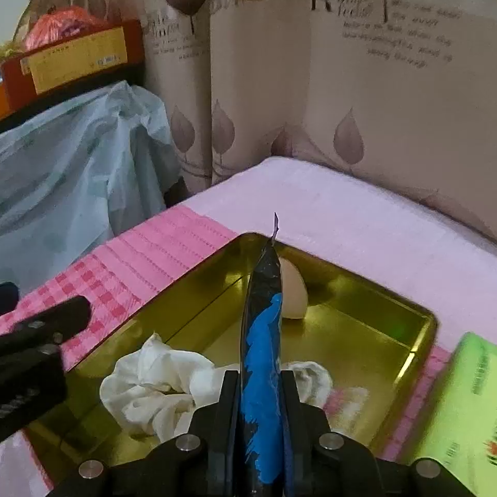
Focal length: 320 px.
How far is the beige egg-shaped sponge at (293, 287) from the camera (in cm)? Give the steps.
Actual size ≈ 4.4 cm
Edges: (292, 263), (295, 319)
Size in the image = √((295 - 292)² + (319 - 263)²) = 56 px
Distance from the camera = focal length × actual size / size in the image = 320 × 4.4 / 56 = 25.1 cm
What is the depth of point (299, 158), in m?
0.479
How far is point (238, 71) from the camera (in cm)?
36.8
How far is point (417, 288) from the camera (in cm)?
28.9
